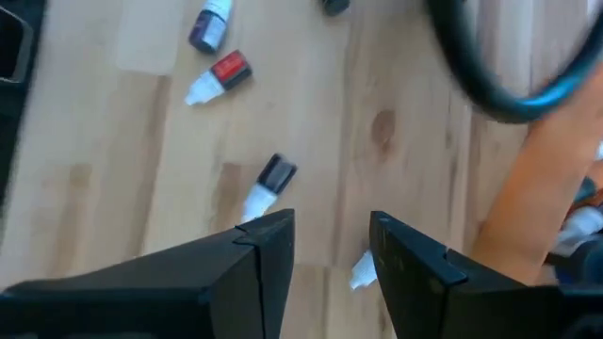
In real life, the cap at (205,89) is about one inch long.
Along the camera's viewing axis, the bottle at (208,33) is eight inches out.
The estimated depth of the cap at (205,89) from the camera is eight inches.
